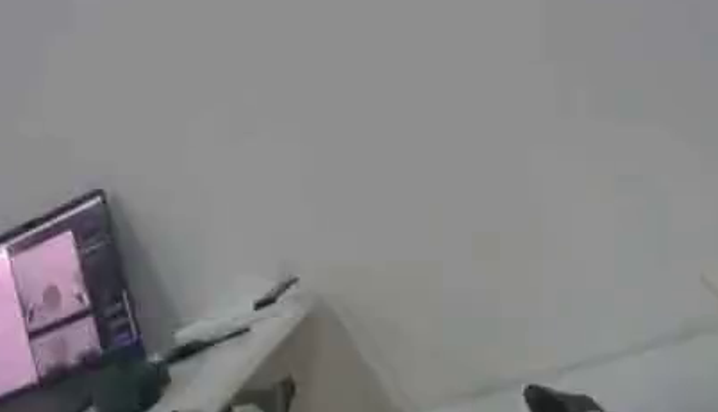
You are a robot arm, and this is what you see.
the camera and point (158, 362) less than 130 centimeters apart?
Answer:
yes
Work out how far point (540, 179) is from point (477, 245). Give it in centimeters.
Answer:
about 10.6 centimeters
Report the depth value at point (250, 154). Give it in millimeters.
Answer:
about 769 millimeters
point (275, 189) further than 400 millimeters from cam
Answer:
yes
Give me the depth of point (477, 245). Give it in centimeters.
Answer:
about 69.9 centimeters
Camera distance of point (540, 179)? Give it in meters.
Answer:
about 0.663 meters
